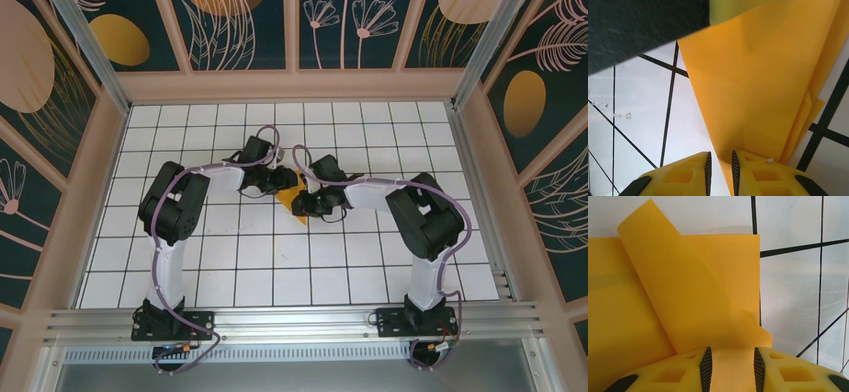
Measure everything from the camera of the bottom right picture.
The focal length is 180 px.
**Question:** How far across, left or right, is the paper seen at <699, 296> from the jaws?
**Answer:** 0.6 inches left

